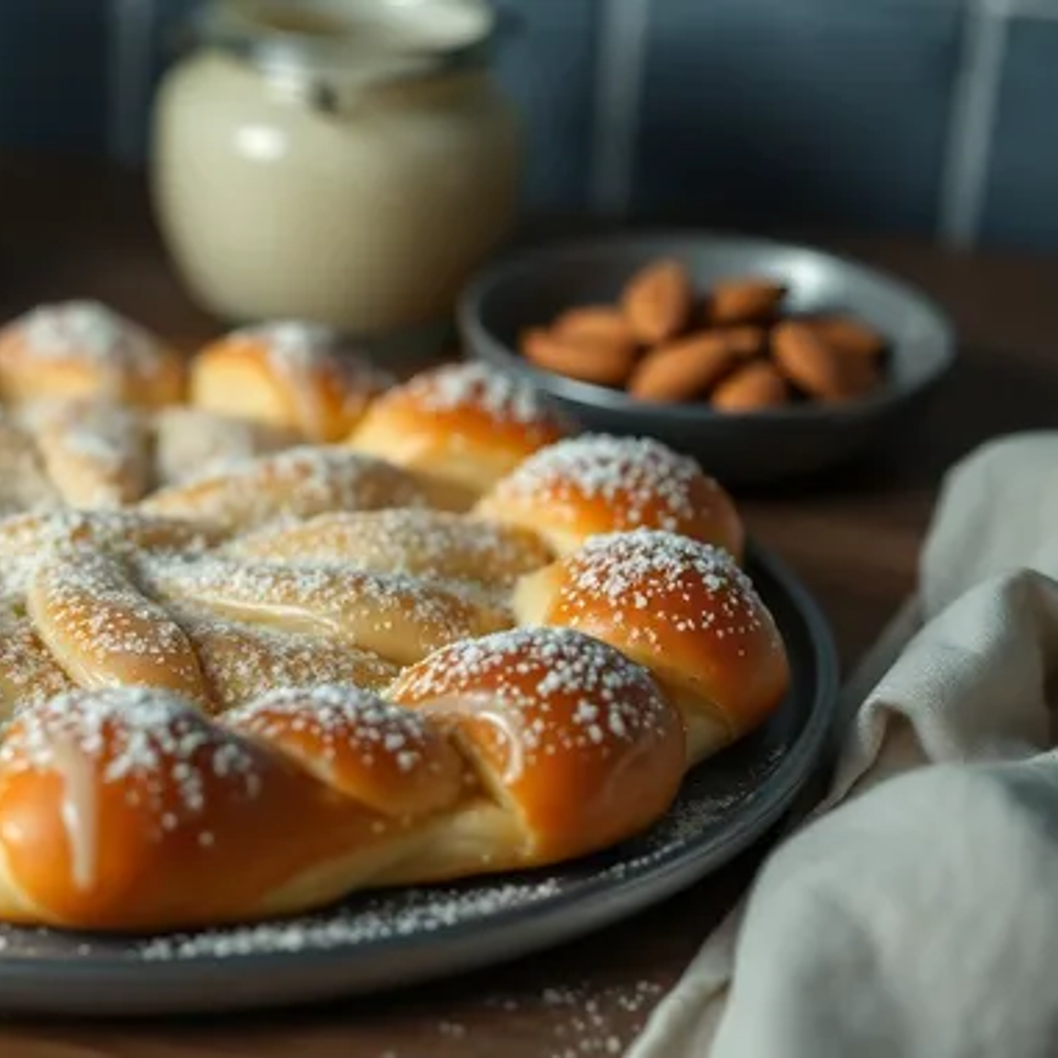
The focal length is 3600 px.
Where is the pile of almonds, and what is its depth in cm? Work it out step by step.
Location: (709, 345)
Opposite edges: (529, 331), (881, 359)
Span in the image = sqrt((881 - 529)^2 + (359 - 331)^2) = 353 px
Actual span: about 9.2 cm
Depth = focal length * actual span / span in the image = 3600 * 9.2 / 353 = 93.8 cm
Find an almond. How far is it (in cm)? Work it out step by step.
Location: (581, 356)
Opposite edges: (520, 345), (631, 367)
Span in the image = sqrt((631 - 520)^2 + (367 - 345)^2) = 113 px
Actual span: about 2.9 cm
Depth = focal length * actual span / span in the image = 3600 * 2.9 / 113 = 92.4 cm
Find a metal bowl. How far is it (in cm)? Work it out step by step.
Location: (709, 429)
Opposite edges: (459, 306), (937, 379)
Span in the image = sqrt((937 - 459)^2 + (379 - 306)^2) = 484 px
Actual span: about 12.9 cm
Depth = focal length * actual span / span in the image = 3600 * 12.9 / 484 = 96.0 cm
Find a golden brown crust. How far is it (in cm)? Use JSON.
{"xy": [98, 642], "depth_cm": 73.2}
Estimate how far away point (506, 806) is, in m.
0.696
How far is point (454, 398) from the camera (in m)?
0.848
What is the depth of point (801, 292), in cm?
99.5
